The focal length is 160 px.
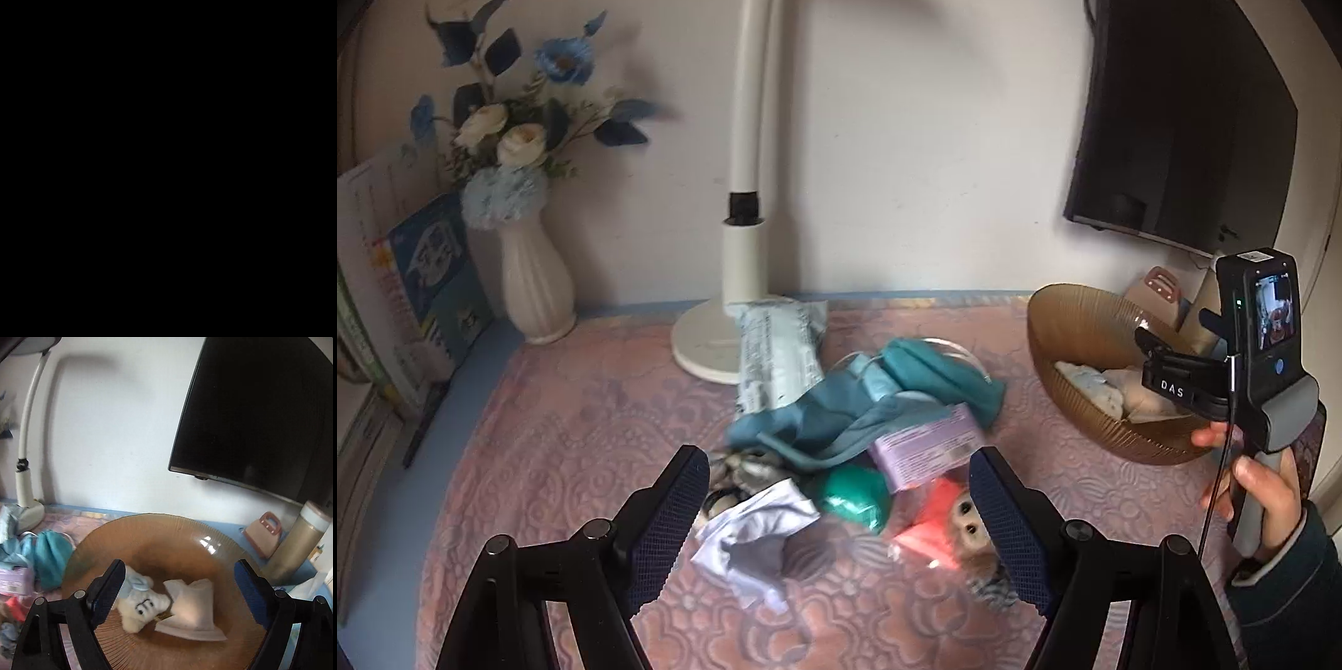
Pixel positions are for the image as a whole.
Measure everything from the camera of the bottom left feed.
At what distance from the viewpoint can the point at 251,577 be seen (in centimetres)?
7.6

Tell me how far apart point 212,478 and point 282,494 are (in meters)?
0.192

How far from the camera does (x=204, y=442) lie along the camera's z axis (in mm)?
244

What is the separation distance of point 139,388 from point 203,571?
37.9cm

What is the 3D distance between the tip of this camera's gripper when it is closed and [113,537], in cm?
12.3

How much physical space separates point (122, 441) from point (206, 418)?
0.624 ft

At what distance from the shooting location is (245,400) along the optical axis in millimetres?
205

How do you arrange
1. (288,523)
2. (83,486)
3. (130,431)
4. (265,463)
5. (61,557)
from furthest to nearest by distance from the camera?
1. (288,523)
2. (83,486)
3. (130,431)
4. (265,463)
5. (61,557)

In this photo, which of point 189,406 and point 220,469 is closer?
point 189,406

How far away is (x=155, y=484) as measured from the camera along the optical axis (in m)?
0.386

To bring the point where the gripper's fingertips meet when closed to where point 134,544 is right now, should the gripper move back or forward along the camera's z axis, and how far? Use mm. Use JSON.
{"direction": "forward", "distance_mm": 107}

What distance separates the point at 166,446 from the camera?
0.342 metres

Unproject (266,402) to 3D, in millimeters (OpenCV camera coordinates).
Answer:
(174, -193, 203)

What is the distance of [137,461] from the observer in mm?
353

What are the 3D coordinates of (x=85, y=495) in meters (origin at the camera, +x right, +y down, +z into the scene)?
(-0.214, -0.026, 0.377)

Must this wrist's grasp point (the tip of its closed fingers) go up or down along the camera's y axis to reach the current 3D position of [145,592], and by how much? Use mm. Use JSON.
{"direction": "down", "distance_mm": 63}

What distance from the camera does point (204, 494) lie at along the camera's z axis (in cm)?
40.8

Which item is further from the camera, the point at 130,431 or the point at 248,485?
the point at 130,431

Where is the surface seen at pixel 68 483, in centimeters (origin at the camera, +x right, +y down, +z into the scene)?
(-25.8, -5.9, 35.5)

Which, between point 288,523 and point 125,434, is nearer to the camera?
point 125,434

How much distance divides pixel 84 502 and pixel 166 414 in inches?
11.76

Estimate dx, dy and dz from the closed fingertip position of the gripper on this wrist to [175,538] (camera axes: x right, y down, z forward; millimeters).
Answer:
(3, 9, 129)

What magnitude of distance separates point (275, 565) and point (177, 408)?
395 millimetres

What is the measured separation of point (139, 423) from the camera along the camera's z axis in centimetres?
31.2

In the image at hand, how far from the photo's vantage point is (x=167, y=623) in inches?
5.77

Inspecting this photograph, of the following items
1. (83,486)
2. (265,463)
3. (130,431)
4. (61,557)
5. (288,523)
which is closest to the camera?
(61,557)

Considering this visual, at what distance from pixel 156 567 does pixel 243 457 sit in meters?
0.248
